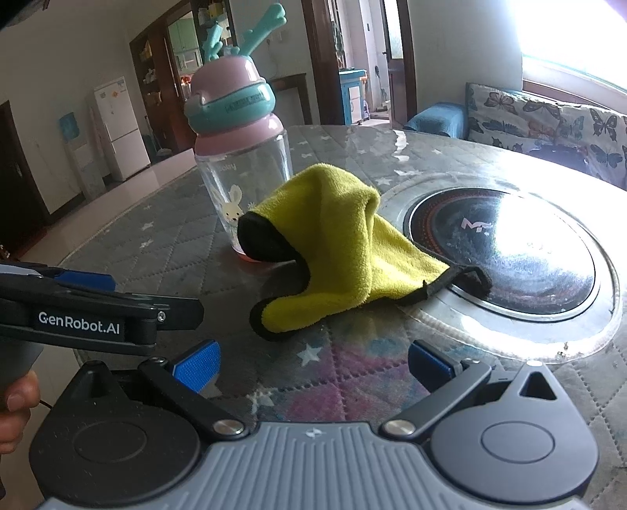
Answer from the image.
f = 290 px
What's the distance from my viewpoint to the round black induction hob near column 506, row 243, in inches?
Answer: 11.3 inches
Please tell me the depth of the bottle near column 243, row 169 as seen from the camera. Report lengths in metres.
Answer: 0.240 metres
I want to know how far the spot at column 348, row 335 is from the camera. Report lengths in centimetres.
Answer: 22.9 centimetres
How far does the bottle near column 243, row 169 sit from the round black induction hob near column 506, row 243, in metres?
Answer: 0.293 metres
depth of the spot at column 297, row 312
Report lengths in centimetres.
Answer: 20.9 centimetres
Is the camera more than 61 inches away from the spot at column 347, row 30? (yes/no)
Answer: yes
